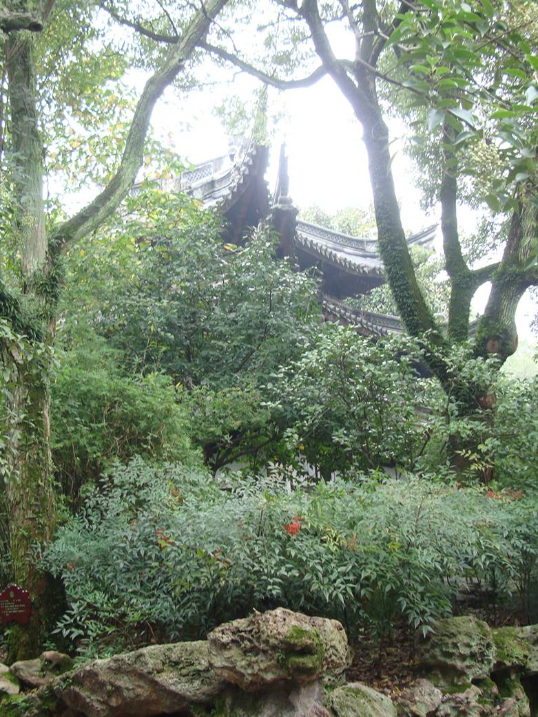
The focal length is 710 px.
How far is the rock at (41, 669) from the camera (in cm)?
429.3
